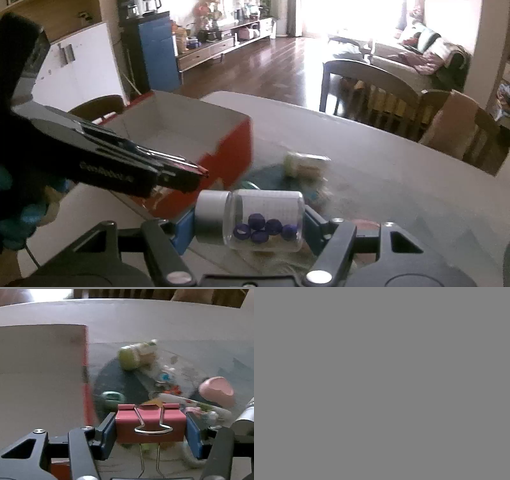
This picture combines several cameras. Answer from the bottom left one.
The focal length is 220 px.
The green-lidded bottle seen at x=137, y=355 has a width of five centimetres.
In this image, the depth of the pink bowl seen at x=217, y=390 is roughly forty centimetres.
When the red binder clip seen at x=150, y=423 and the dark mat seen at x=118, y=381 are compared by distance to the camera, the closer is the red binder clip.
In real life, the green-lidded bottle seen at x=137, y=355 is about seven centimetres long.
Looking through the camera, the red box seen at x=8, y=375 is about thirty-five centimetres away.
